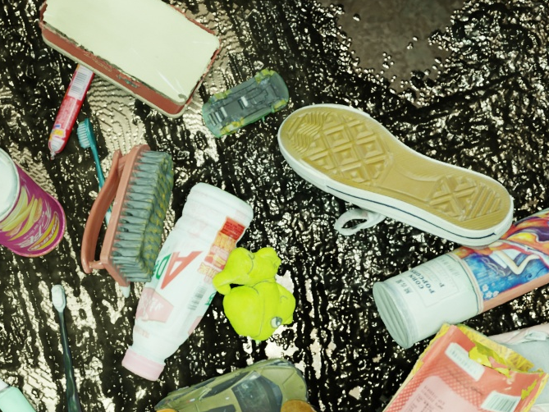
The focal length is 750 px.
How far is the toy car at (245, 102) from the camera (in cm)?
77.0
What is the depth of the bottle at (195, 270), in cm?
74.8
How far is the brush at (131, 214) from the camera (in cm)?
74.3
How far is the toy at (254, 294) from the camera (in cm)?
74.2
